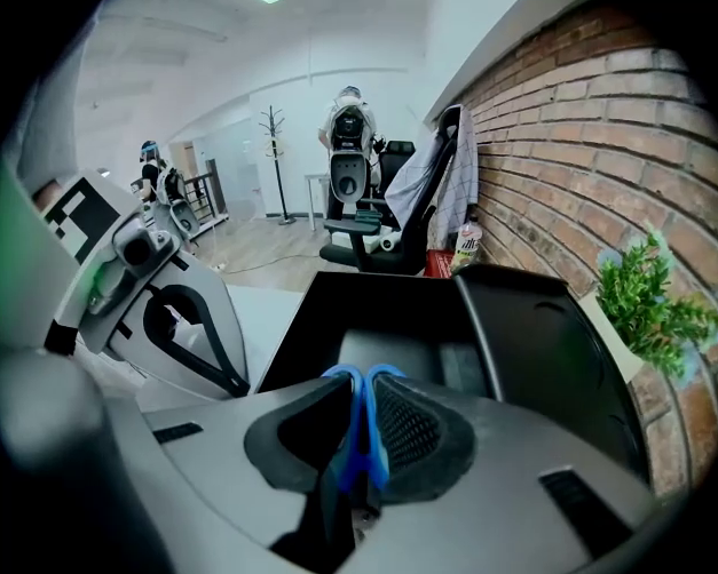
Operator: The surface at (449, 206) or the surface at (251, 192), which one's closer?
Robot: surface at (449, 206)
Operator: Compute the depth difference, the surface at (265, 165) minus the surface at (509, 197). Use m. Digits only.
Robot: 1.68
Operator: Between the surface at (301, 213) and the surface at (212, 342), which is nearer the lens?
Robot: surface at (212, 342)
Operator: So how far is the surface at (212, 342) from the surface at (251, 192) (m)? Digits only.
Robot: 3.28
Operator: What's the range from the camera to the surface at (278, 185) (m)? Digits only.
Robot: 2.14
